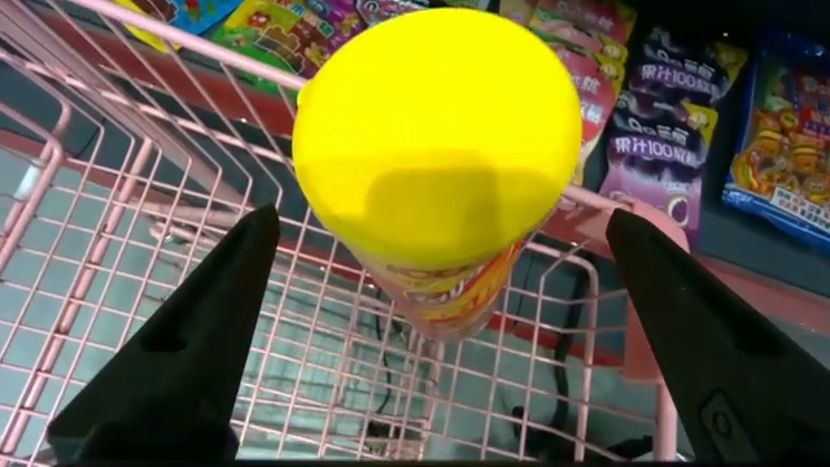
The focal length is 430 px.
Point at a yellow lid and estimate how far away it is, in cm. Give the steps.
Pixel: (424, 179)
Endpoints: (319, 216), (556, 58)
Size in pixels = √((556 - 319)² + (216 - 58)²) = 285 px
Physical size ≈ 6.3 cm
Depth = focal length × physical size / size in pixels = 430 × 6.3 / 285 = 9.5 cm
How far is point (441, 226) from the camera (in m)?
0.087
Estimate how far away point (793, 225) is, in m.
0.420
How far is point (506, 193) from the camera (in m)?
0.086
